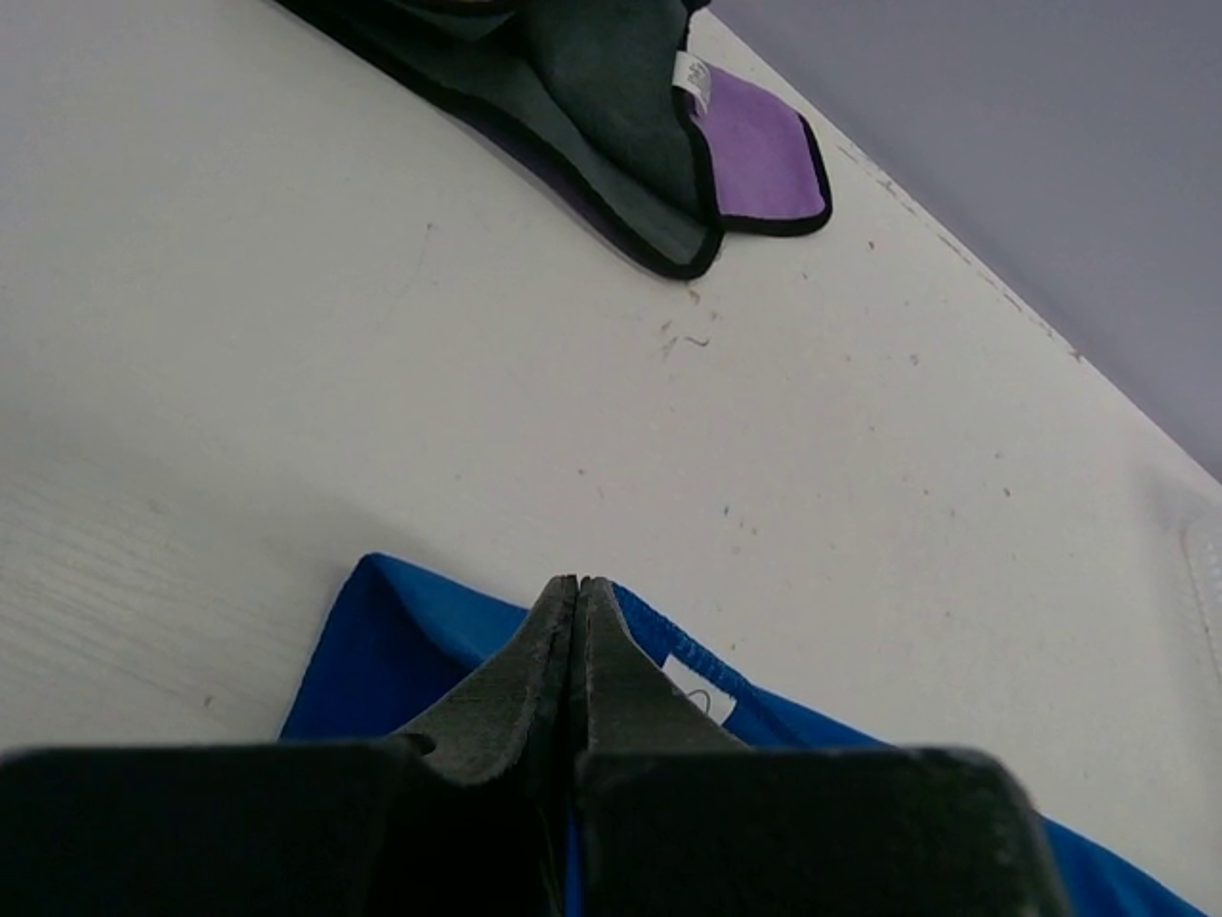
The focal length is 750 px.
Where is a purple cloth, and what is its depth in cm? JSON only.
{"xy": [770, 176], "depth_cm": 45.7}
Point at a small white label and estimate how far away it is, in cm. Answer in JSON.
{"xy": [694, 77], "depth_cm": 42.1}
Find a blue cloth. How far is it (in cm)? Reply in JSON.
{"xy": [405, 631], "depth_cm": 24.9}
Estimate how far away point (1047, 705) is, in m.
0.432
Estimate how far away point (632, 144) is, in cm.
38.6
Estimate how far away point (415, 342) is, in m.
0.296
